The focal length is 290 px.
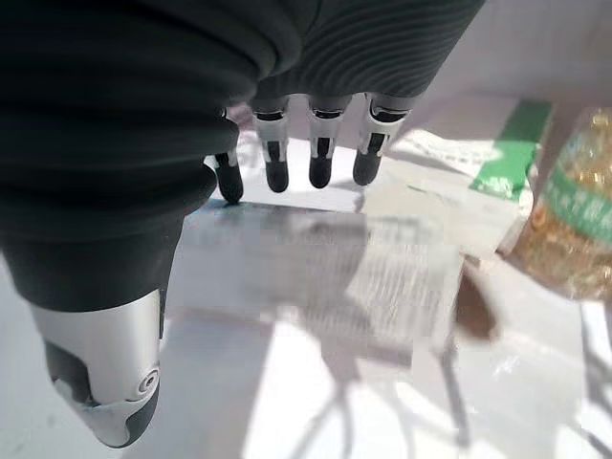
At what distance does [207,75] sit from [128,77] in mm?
12

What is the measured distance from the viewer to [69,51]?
0.125ft

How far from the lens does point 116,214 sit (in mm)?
51

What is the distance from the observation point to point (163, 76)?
45mm

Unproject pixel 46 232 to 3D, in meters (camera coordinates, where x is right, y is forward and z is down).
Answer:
(-0.041, 0.047, 0.000)

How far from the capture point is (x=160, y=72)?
0.04 meters

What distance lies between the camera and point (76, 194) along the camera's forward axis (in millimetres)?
48

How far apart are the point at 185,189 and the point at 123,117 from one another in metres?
0.02

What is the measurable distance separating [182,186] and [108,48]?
0.97 inches

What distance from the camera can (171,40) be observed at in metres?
0.04

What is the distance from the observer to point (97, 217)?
0.05m

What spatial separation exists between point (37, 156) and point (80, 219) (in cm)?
1.1

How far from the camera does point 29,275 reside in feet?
0.17

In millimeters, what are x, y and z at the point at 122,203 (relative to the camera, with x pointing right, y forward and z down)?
(-31, 51, -5)

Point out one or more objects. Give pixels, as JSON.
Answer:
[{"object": "flat medicine box", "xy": [325, 268]}, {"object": "bottle", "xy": [574, 209]}]
